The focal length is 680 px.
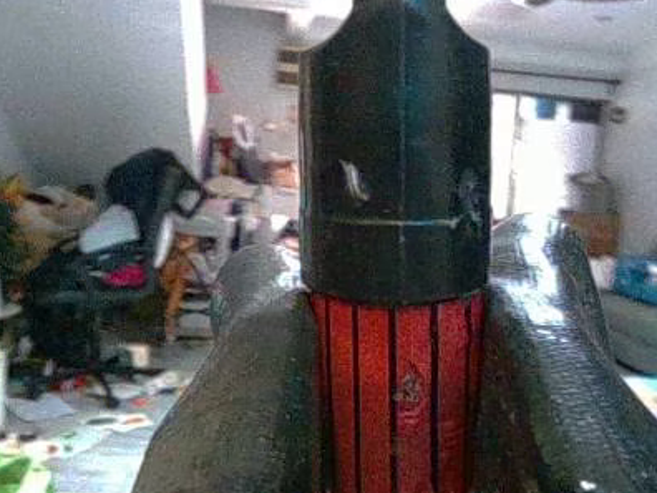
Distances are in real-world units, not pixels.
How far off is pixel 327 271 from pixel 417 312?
1.1 cm

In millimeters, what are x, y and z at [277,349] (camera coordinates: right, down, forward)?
(-5, 11, 72)

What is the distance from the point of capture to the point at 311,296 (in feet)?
0.265

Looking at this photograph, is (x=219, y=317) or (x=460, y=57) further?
(x=219, y=317)

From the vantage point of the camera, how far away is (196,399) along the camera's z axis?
67mm

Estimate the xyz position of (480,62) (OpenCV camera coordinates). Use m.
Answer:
(0.016, -0.019, 0.071)

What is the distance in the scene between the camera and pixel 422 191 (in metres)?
0.071

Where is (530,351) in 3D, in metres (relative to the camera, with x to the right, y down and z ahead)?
(0.020, 0.011, 0.068)

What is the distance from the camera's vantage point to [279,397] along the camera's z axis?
6.6 centimetres

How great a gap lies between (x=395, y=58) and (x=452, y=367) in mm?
34

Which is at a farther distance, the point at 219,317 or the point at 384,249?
the point at 219,317

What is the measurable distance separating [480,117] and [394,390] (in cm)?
3.2

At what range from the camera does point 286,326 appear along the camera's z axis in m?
0.076

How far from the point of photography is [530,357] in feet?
0.221

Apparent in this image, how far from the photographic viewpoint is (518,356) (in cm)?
6.9

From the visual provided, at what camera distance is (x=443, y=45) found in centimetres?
6.9

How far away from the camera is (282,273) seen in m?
0.087
